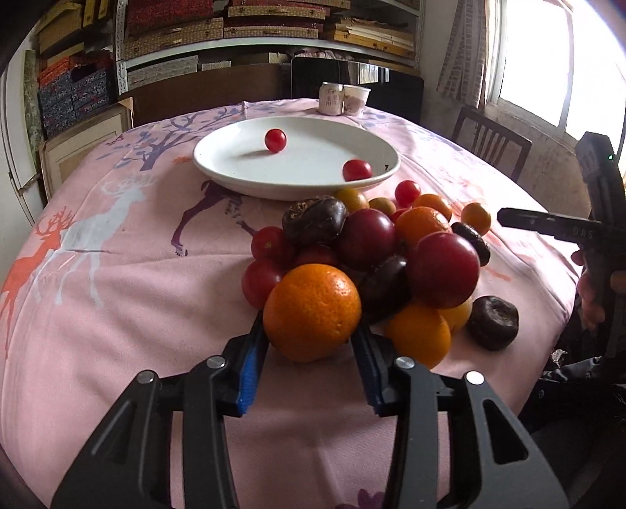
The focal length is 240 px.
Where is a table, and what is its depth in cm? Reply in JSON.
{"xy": [117, 333], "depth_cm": 11.6}
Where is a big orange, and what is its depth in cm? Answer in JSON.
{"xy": [312, 311], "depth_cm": 9.9}
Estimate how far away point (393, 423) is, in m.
0.090
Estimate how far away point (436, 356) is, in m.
0.100
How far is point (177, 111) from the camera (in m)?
0.936
